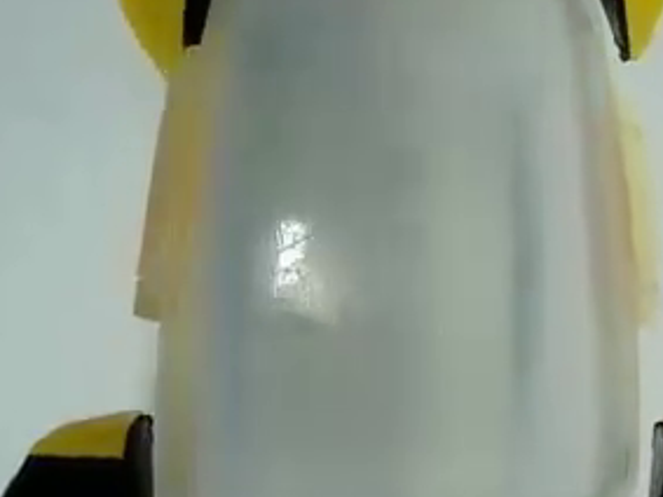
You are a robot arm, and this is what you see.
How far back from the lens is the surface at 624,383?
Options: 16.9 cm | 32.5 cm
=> 16.9 cm
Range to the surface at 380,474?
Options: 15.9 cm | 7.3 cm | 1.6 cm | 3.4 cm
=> 15.9 cm
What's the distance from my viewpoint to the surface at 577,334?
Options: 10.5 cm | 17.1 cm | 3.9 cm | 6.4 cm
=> 17.1 cm
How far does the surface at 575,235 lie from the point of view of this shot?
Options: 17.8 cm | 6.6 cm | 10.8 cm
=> 17.8 cm
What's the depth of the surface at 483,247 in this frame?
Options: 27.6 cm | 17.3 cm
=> 17.3 cm
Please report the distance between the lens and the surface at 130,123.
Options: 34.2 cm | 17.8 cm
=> 17.8 cm
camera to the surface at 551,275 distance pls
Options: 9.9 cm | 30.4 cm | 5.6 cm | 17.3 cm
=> 17.3 cm
